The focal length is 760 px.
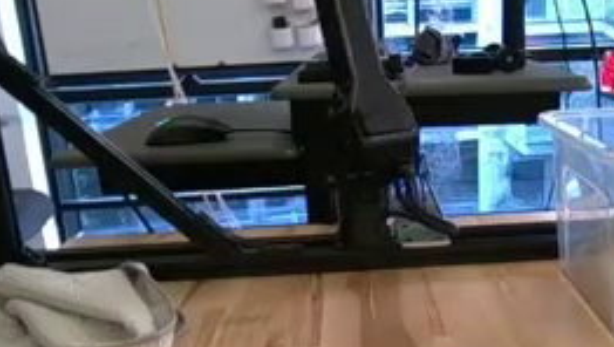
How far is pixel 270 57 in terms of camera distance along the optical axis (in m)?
3.292

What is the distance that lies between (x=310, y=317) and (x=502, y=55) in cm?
73.3

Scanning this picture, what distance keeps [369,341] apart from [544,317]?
0.486ft

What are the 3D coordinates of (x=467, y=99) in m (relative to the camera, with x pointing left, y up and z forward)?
(-0.229, 0.102, 1.080)

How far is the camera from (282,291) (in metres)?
0.718

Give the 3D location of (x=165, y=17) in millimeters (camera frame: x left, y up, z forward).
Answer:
(556, 613, 3261)

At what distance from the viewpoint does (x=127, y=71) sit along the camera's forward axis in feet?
10.833

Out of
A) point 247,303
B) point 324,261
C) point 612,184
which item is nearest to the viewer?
point 612,184

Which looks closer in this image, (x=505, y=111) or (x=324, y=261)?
(x=324, y=261)

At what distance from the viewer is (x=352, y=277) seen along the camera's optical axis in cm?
74.1

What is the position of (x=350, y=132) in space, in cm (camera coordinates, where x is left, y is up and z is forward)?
(-4.2, 3.6, 71.0)

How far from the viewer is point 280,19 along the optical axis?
3.265 metres

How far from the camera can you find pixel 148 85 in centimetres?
331.0

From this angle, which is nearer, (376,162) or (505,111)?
(376,162)

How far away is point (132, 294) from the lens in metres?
0.644

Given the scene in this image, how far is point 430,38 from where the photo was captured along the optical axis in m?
1.383

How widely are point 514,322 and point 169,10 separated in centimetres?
284.8

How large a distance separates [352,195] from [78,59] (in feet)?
9.048

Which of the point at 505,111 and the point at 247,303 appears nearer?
the point at 247,303

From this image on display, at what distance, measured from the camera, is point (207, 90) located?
3.314 metres

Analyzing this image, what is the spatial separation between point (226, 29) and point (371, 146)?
8.686ft

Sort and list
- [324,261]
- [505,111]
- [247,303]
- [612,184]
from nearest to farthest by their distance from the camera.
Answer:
[612,184]
[247,303]
[324,261]
[505,111]

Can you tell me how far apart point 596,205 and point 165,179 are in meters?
0.638
